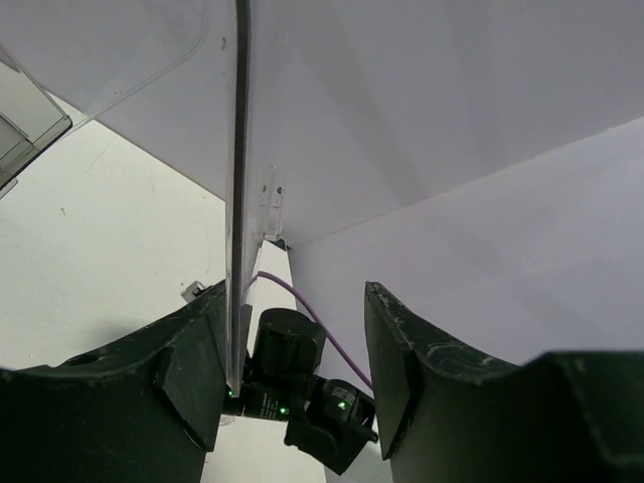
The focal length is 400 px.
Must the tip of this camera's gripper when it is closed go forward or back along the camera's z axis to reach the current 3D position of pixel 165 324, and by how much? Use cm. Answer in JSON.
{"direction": "back", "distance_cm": 5.1}

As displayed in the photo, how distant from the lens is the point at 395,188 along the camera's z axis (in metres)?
0.910

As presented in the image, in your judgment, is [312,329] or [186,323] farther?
[312,329]

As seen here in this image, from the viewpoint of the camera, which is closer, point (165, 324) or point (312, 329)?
point (165, 324)

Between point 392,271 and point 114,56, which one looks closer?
point 114,56

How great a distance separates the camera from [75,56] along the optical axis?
0.491 metres

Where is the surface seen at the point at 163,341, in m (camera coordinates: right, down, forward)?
(-0.033, 0.021, 0.087)

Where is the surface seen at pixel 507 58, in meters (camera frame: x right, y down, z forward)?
(0.308, -0.297, 0.623)

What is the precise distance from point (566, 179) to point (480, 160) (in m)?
0.179

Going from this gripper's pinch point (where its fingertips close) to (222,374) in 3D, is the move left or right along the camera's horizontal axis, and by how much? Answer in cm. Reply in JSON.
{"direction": "left", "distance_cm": 2.3}

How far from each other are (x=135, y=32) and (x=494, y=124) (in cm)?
63.5

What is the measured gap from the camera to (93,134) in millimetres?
564

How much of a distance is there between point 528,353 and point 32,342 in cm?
80.6

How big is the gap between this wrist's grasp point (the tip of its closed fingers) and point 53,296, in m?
0.401

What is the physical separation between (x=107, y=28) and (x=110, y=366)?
0.530m

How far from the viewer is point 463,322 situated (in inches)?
33.15

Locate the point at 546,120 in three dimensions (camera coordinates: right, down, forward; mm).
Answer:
(458, -247, 771)

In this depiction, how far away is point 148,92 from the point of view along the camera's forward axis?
557 mm

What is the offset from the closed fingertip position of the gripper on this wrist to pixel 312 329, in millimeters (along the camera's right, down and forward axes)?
(3, 68, 251)

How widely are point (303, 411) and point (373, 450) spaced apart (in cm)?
7.9

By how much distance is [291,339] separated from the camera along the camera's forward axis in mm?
384

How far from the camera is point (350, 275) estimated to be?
99.8 cm

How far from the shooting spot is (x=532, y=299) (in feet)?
2.597

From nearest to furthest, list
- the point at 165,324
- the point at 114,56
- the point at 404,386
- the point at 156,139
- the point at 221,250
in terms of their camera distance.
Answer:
1. the point at 404,386
2. the point at 165,324
3. the point at 114,56
4. the point at 156,139
5. the point at 221,250

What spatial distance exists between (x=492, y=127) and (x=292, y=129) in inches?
15.56

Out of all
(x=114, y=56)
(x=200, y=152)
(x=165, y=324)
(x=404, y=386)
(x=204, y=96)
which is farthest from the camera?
(x=200, y=152)

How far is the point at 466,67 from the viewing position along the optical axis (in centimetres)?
62.7
